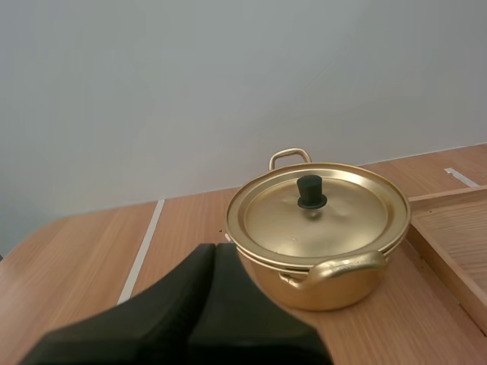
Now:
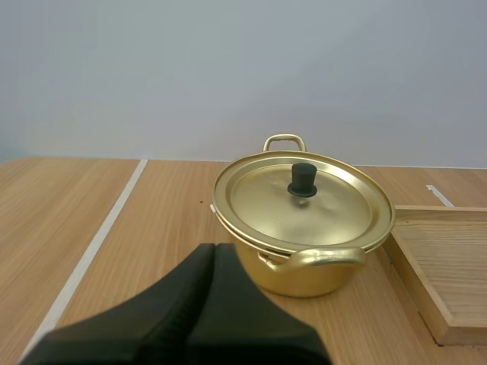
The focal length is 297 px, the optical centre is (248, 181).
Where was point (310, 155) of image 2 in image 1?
[315, 165]
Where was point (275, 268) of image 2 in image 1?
[298, 286]
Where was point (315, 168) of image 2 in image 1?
[320, 178]
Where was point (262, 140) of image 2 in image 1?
[269, 158]
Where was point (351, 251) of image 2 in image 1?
[368, 255]
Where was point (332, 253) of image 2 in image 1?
[349, 261]
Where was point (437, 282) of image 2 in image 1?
[473, 269]
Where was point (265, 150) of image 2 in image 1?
[270, 170]
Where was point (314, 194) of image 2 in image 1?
[325, 203]
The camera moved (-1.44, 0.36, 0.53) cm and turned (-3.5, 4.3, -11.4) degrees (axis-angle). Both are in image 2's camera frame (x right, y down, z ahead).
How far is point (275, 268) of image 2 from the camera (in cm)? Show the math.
Same point in image 1: (298, 286)
Lens distortion: small
With the camera's turn undone = (298, 286) rotated by (3.5, -4.3, 11.4) degrees = (255, 271)
Shift in x = 255 − 275 = -20 px
Pixels from centre = 255 − 248 = 7 px
Depth = (focal length × move right − pixels from centre × move ahead) ÷ shift = (297 × (-1.44) − 7 × 0.53) ÷ (-20) = (-427.68 − 3.71) ÷ (-20) = -431.39 ÷ (-20) = 21.6 cm
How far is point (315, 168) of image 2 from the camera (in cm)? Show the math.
Same point in image 1: (320, 178)
Lens distortion: small
With the camera's turn undone = (320, 178) rotated by (3.5, -4.3, 11.4) degrees = (298, 172)
Shift in x = 298 − 315 = -17 px
Pixels from centre = 298 − 248 = 50 px
Depth = (focal length × move right − pixels from centre × move ahead) ÷ shift = (297 × (-1.44) − 50 × 0.53) ÷ (-17) = (-427.68 − 26.5) ÷ (-17) = -454.18 ÷ (-17) = 26.7 cm
